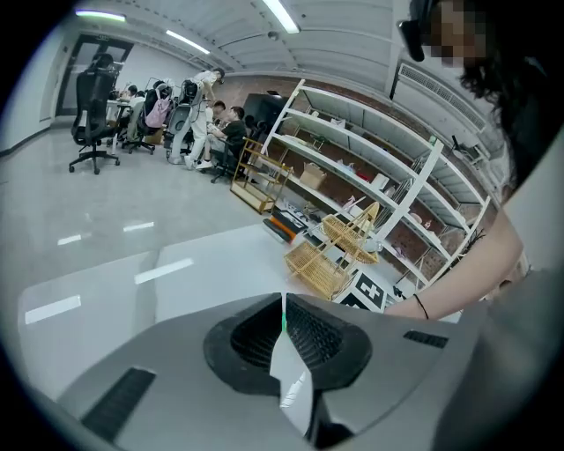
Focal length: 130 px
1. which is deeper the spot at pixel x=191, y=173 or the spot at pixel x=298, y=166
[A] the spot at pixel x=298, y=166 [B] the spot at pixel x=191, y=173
A
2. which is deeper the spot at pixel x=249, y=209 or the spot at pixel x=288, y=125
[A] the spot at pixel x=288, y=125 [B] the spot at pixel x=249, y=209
A
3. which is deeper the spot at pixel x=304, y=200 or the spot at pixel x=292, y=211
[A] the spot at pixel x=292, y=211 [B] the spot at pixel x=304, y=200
B
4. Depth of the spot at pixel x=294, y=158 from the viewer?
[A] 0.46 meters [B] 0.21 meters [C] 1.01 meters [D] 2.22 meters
D
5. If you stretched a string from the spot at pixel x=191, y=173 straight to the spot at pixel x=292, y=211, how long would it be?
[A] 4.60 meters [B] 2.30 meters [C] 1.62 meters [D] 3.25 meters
C
